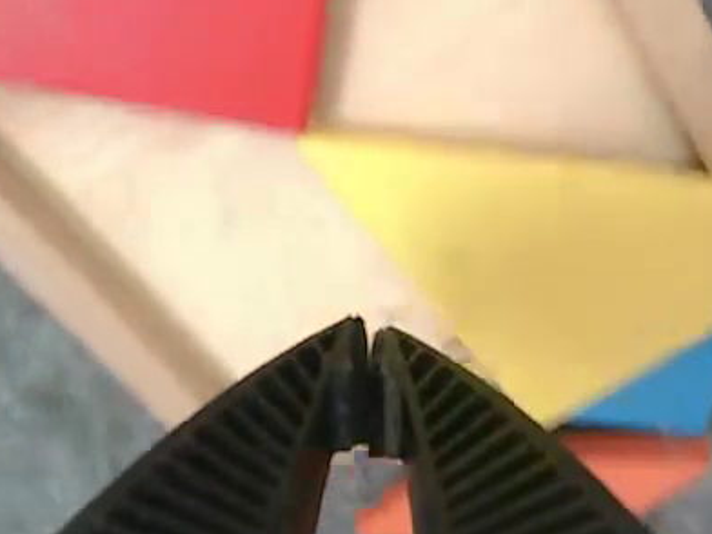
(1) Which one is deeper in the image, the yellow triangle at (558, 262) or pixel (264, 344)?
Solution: Looks like pixel (264, 344).
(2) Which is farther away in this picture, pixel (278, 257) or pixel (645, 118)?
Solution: The more distant is pixel (278, 257).
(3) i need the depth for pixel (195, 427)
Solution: It's roughly 10.2 centimetres from the lens.
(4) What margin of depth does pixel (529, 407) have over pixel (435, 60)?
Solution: Roughly 2.2 centimetres.
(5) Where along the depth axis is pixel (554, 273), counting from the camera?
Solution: Roughly 14.0 centimetres.
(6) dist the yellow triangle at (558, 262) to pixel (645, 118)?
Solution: I get 2.9 centimetres.
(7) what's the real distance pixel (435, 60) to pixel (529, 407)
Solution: 6.8 centimetres or so.
